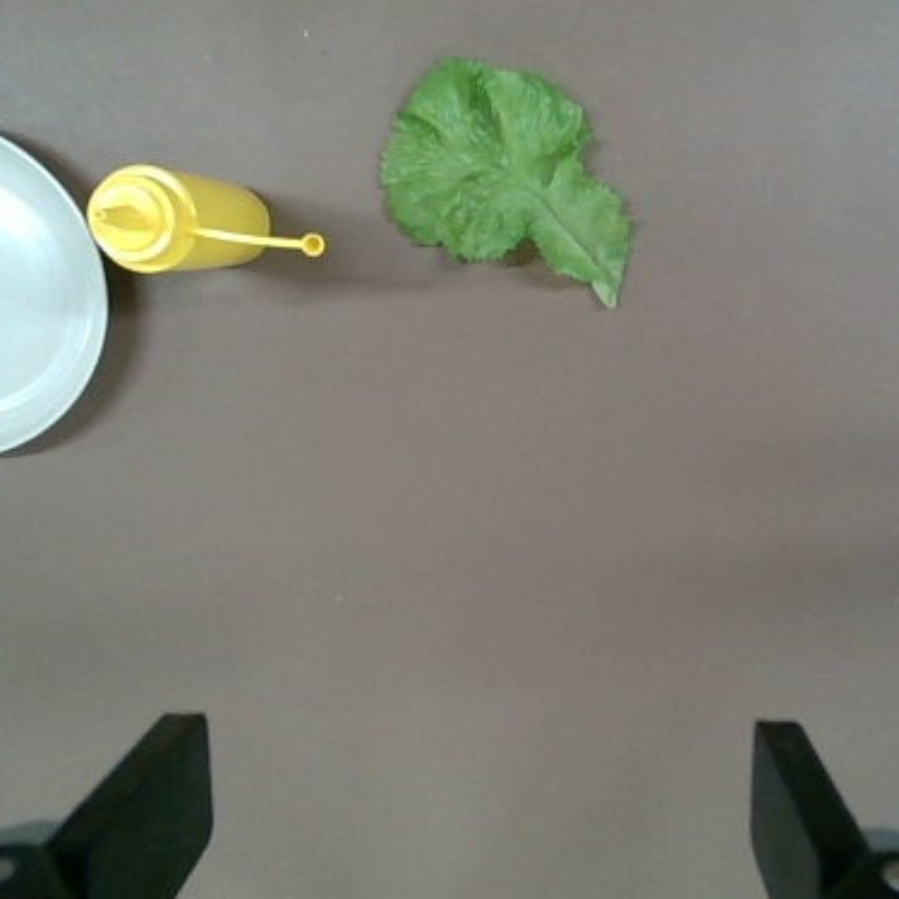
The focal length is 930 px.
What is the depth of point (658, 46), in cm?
54.3
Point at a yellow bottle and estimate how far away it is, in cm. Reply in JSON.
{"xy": [157, 219], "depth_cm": 40.5}
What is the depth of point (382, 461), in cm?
58.2
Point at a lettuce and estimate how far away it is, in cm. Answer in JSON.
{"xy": [483, 173], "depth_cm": 54.0}
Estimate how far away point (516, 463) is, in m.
0.58
